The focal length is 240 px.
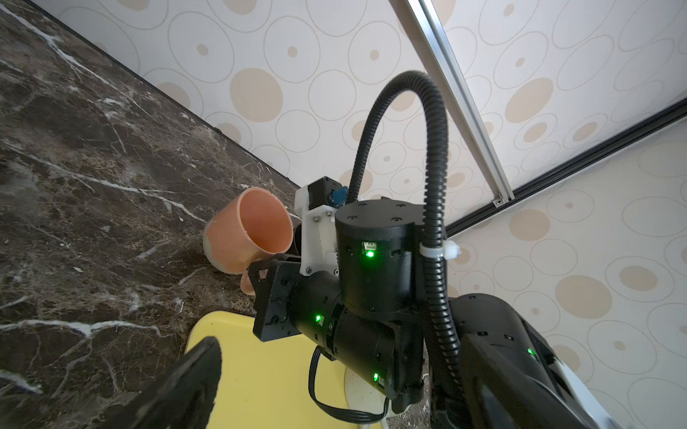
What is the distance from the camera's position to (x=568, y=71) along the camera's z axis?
0.540m

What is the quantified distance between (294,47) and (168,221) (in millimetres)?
359

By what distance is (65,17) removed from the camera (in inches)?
14.62

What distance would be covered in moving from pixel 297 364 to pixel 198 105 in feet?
1.631

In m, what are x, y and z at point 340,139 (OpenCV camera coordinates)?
(0.000, -0.178, 0.603)

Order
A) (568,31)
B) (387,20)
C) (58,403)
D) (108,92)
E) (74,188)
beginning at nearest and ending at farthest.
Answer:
(58,403) < (74,188) < (108,92) < (387,20) < (568,31)

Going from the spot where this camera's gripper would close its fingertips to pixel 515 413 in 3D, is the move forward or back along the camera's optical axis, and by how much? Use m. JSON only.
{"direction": "back", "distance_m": 0.028}

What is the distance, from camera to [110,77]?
0.371 metres

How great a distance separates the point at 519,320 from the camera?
6.57 inches

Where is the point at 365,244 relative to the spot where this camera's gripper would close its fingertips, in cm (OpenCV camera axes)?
(1.6, -3.5, 4.6)

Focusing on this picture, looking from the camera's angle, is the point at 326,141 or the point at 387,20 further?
the point at 326,141

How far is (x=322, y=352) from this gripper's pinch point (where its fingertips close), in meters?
0.130

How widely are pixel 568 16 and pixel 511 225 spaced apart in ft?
1.758

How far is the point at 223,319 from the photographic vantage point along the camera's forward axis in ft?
1.055

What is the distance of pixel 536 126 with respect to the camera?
636 millimetres

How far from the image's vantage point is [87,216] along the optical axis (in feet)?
0.879

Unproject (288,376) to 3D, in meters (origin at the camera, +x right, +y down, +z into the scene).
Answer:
(-0.078, 0.223, 0.356)

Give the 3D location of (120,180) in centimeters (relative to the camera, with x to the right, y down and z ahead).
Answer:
(-28.6, -4.2, 31.2)

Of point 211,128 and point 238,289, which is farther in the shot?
point 211,128

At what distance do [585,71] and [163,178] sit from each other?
2.883 ft

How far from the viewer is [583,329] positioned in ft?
1.986

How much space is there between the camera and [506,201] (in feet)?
2.669

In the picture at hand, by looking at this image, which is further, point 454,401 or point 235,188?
point 235,188

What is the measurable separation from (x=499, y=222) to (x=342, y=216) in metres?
0.873

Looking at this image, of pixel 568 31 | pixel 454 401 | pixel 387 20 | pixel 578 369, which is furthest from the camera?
pixel 578 369

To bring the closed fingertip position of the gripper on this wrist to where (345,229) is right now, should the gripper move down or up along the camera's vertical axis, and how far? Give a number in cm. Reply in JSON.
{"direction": "up", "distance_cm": 4.3}

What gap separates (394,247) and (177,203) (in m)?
0.353
